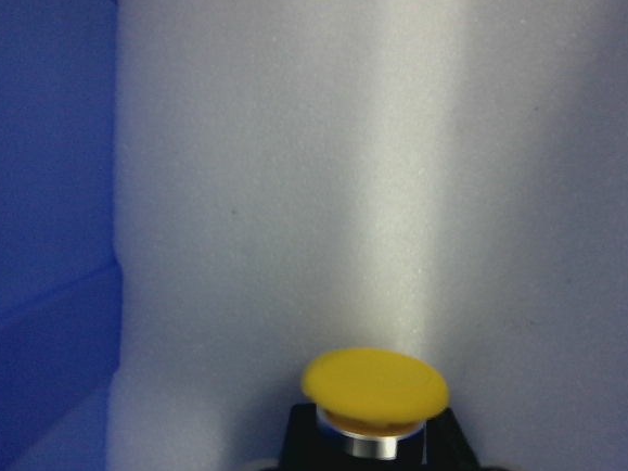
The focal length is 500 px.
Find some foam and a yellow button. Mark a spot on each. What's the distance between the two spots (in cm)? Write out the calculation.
Foam: pixel (436, 179), depth ~ 15.1 cm
Yellow button: pixel (376, 386), depth ~ 14.2 cm
Difference across the image ~ 6.3 cm
Depth difference = 15.1 - 14.2 = 0.9 cm
Straight-line distance = sqrt(difference across the image**2 + depth difference**2) = sqrt(6.3**2 + 0.9**2) = 6.4 cm
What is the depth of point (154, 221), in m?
0.15
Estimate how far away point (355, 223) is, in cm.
15.2
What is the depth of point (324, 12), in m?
0.14
